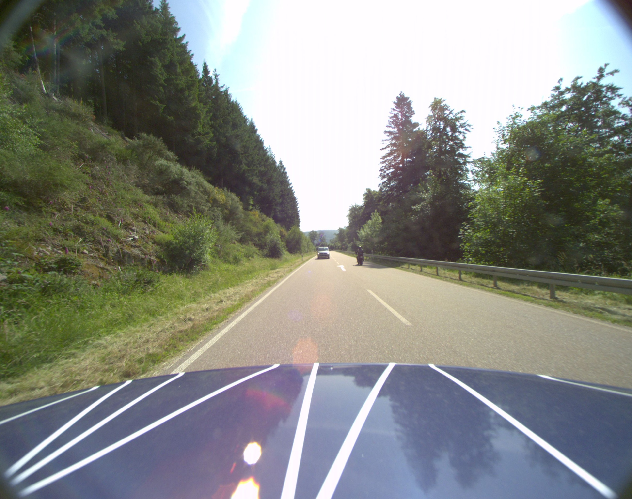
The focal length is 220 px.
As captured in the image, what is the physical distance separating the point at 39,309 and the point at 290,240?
42.7 metres

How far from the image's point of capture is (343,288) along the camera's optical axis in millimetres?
9376

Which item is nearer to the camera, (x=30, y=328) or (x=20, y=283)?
(x=30, y=328)

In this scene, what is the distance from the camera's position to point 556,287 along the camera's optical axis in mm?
5810

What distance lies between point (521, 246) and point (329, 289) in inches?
386

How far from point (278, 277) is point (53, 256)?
8559 millimetres

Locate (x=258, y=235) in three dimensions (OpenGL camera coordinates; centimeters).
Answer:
(-817, 197, -3171)

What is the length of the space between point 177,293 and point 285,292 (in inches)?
147

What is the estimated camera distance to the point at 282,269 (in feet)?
63.0

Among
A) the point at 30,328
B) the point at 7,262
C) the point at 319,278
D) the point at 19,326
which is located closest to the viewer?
the point at 30,328

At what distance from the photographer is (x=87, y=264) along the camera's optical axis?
758 centimetres

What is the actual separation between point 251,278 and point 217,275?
2.24 metres

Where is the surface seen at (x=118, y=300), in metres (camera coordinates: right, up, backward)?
(-5.81, -1.49, -6.58)

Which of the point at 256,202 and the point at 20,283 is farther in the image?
the point at 256,202

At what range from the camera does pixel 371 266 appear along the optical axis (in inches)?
783

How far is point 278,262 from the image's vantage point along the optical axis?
2383 centimetres

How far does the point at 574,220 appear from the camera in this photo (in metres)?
13.1

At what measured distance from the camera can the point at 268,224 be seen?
33.8 metres

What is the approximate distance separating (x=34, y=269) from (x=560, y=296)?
15.6m

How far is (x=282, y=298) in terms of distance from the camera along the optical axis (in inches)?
307

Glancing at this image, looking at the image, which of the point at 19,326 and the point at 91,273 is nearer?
the point at 19,326

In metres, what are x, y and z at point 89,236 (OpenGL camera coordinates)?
(-8.71, 0.48, -8.65)

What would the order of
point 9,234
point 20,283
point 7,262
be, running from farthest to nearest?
point 9,234, point 7,262, point 20,283
